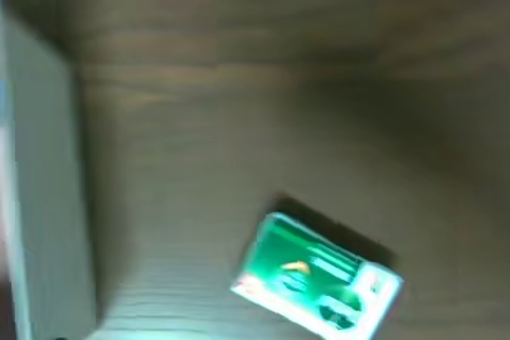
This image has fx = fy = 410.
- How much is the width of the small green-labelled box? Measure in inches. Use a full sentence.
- The true width of the small green-labelled box is 2.0 inches.
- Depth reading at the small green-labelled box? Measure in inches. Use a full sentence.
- The distance between the lens and the small green-labelled box is 9.6 inches.
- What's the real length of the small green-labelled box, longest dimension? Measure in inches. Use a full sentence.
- Tip to tip, the small green-labelled box measures about 3.6 inches.
